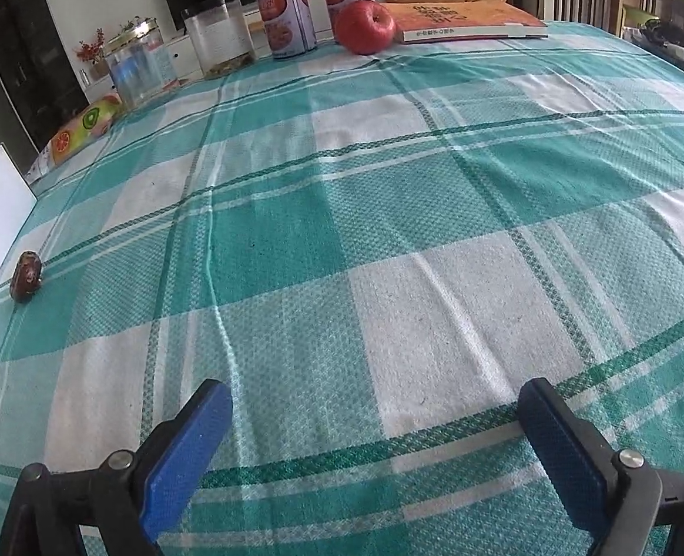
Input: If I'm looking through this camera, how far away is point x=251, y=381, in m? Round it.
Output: Close to 0.13 m.
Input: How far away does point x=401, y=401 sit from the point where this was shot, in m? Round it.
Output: That's 0.12 m.
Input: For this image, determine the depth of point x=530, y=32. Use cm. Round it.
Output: Roughly 34 cm.
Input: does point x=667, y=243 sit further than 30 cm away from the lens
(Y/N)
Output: N
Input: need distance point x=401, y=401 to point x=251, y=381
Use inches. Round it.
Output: The distance is about 2 in.
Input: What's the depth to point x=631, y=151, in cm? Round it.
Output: 17 cm or so.
